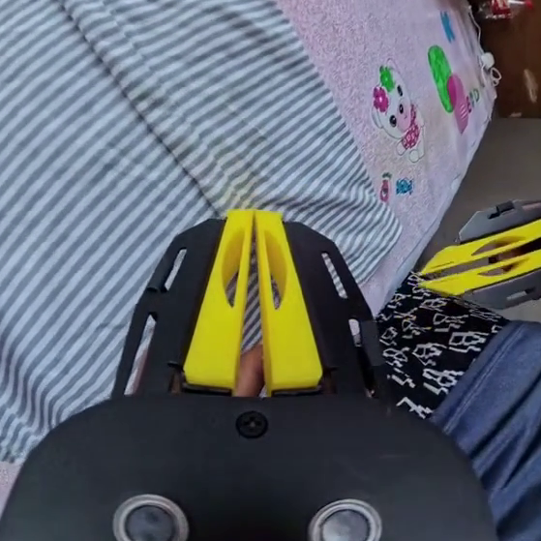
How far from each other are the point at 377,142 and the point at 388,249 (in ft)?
0.399

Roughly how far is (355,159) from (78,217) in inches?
9.25

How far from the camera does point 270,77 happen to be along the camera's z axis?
17.1cm

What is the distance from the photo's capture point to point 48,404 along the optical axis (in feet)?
0.456

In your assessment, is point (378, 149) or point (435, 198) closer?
point (378, 149)

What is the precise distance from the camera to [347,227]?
0.834ft

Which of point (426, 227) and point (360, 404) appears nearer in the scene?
point (360, 404)

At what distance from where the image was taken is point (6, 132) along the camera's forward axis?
88 millimetres

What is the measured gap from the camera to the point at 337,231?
0.249 metres

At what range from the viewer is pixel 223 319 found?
0.264 feet

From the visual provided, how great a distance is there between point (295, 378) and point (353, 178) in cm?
22.1

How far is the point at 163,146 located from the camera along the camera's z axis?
14.6 cm

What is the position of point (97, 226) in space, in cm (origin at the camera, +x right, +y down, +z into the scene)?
(-9.9, -2.2, 13.6)

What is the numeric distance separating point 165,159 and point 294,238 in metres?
0.100

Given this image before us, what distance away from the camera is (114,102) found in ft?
0.391

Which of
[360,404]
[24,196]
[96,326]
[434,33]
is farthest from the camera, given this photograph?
[434,33]

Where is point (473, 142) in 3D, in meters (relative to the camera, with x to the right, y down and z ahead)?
(0.532, -0.293, 0.540)

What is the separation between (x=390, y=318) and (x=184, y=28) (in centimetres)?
39.5

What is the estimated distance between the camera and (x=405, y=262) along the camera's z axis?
379mm

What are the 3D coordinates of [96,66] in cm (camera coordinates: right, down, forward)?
(-9.9, -11.2, 10.5)

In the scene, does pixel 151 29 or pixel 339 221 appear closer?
pixel 151 29

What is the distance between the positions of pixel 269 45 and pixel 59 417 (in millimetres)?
315

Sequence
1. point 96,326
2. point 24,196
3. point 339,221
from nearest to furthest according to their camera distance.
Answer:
point 24,196, point 96,326, point 339,221
